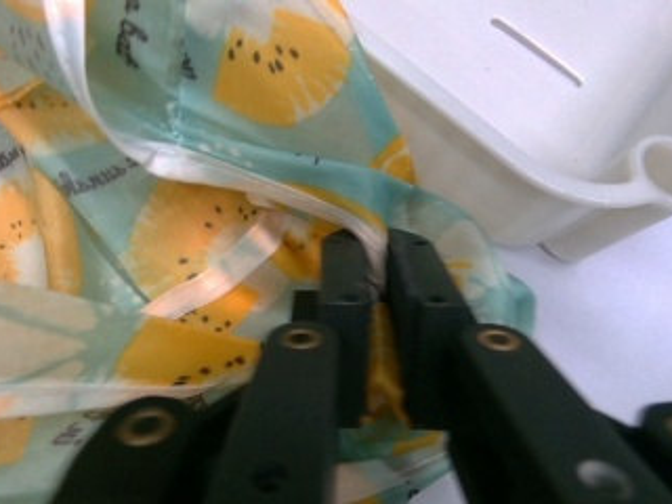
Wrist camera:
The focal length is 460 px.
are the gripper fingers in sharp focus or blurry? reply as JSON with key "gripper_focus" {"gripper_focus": "blurry"}
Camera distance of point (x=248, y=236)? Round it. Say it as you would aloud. ten centimetres
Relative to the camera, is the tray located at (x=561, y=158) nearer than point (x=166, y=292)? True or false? false
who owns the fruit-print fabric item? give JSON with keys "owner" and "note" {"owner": null, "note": "can't tell who owns it from the photo"}
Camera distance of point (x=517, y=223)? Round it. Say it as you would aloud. ten centimetres
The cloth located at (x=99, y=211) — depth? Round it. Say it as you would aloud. ten centimetres
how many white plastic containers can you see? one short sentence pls There is one white plastic container.
